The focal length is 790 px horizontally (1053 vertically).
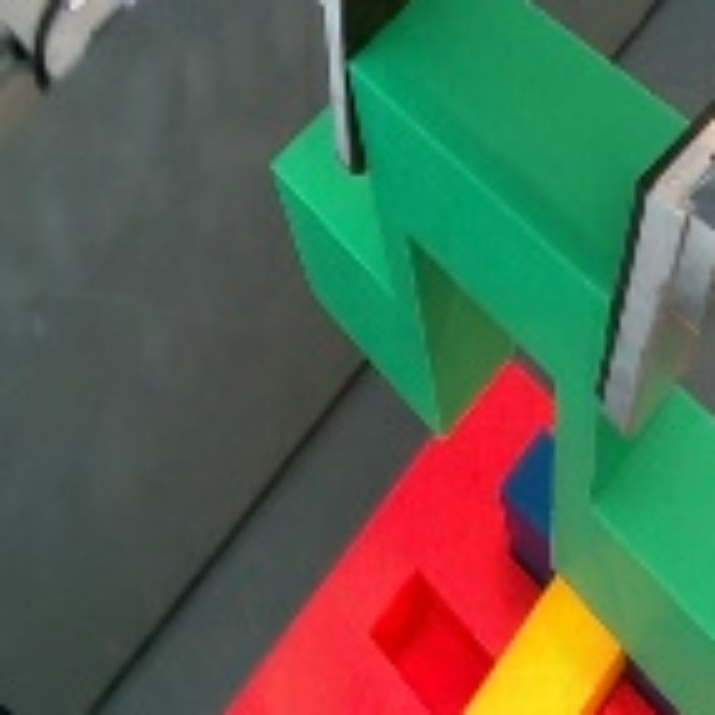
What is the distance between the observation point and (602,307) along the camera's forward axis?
12.7 cm

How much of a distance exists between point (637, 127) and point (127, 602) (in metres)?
0.399

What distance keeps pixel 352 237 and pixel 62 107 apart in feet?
0.929

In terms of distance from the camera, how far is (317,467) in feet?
1.616

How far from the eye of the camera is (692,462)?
173 mm

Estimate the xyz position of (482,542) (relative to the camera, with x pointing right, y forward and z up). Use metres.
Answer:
(0.063, 0.385, -0.069)

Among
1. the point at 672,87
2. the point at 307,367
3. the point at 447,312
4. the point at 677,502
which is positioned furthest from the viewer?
the point at 672,87

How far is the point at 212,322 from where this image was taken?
475mm

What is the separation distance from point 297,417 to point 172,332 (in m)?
0.083

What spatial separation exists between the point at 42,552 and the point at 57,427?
53 millimetres

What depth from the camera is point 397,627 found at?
40.4 centimetres

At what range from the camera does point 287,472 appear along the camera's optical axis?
1.632 ft

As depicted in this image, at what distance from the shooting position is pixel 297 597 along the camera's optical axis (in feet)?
1.511

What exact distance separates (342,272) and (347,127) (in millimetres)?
70

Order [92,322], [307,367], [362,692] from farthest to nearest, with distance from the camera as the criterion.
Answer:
1. [307,367]
2. [92,322]
3. [362,692]

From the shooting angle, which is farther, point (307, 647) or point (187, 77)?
point (187, 77)

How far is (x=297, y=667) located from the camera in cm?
38.6

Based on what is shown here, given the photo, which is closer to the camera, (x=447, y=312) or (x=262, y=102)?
(x=447, y=312)

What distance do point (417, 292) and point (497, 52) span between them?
2.15 inches

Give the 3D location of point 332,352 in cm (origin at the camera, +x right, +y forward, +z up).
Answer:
(-1.5, 50.0, 0.2)

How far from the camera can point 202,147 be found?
1.540 ft

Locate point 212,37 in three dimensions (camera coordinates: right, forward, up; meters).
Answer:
(-0.082, 0.468, 0.138)
